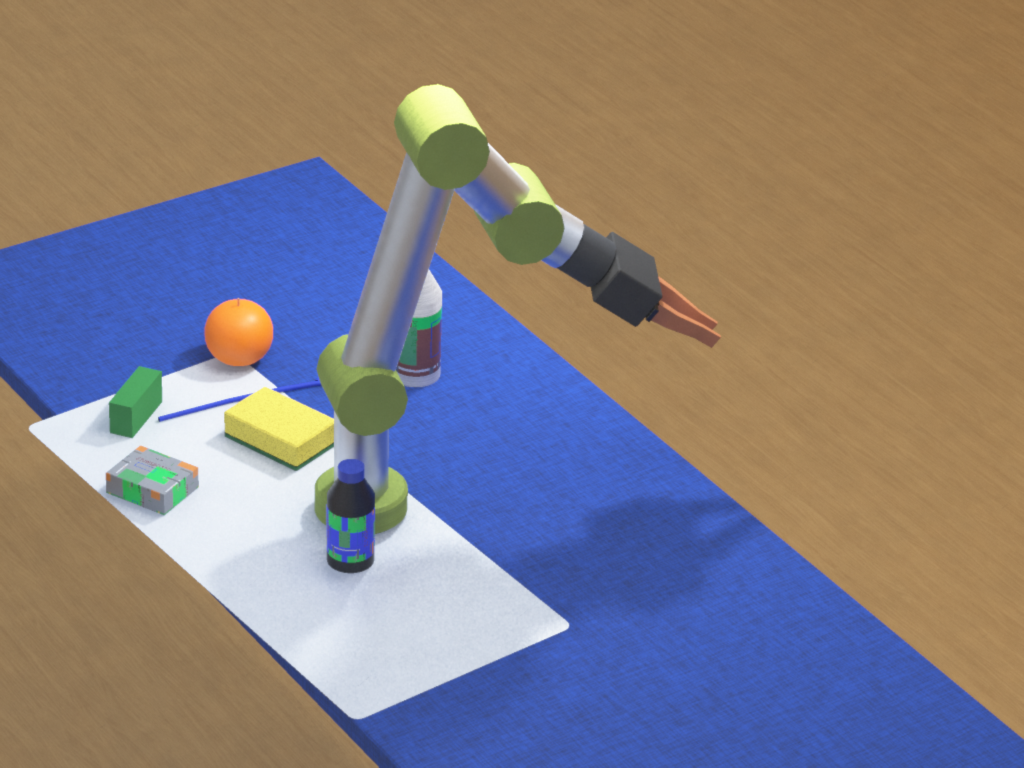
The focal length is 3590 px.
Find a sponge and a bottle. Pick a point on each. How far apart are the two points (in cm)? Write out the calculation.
Sponge: at (279, 428), depth ≈ 421.1 cm
Bottle: at (350, 519), depth ≈ 399.5 cm
Offset across the image ≈ 13.6 cm
Depth offset = 421.1 − 399.5 = 21.6 cm
Straight-line distance = √(offset across the image² + depth offset²) = √(13.6² + 21.6²) = 25.5 cm
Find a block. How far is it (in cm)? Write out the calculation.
Location: (135, 402)
Opposite edges: (110, 432), (160, 371)
Size in the image = √((160 − 110)² + (432 − 371)²) = 79 px
Real size ≈ 9.7 cm
Depth = focal length × real size / size in the image = 3590 × 9.7 / 79 = 440.8 cm
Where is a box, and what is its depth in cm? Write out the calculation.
Location: (152, 480)
Opposite edges: (115, 466), (189, 494)
Size in the image = √((189 − 115)² + (494 − 466)²) = 79 px
Real size ≈ 9.2 cm
Depth = focal length × real size / size in the image = 3590 × 9.2 / 79 = 418.1 cm
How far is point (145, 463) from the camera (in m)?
4.154
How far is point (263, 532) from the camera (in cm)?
409.7
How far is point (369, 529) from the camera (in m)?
4.016
